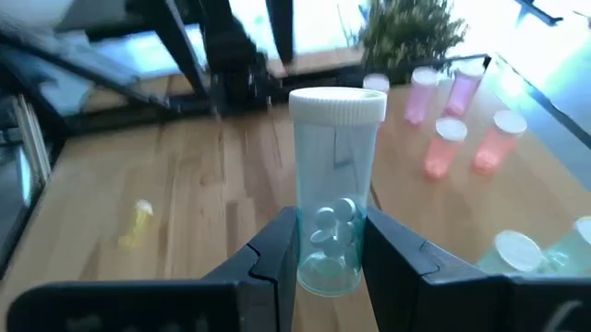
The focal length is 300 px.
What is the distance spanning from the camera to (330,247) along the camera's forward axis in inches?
3.79

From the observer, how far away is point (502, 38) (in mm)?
2265

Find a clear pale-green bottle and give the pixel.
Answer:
[334, 193]

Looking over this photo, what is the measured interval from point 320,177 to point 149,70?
784 mm

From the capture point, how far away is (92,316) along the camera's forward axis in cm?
3.5

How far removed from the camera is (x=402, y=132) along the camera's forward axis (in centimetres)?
34.9

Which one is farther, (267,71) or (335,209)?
(267,71)

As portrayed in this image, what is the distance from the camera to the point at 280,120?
23.24 inches

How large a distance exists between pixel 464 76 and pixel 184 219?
42.2cm

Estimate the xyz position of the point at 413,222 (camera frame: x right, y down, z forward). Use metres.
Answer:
(0.103, 0.051, 0.274)

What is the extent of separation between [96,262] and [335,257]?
459 millimetres

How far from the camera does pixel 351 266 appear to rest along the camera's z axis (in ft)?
0.323

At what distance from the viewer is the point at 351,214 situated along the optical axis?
0.094 metres

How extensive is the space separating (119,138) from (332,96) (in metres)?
0.621

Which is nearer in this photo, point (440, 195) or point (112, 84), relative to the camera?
point (440, 195)

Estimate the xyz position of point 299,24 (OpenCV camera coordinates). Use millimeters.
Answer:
(-5, -397, 830)

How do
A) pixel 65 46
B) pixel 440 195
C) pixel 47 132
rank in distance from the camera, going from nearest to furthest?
pixel 440 195 < pixel 65 46 < pixel 47 132

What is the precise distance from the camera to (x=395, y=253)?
0.232 ft
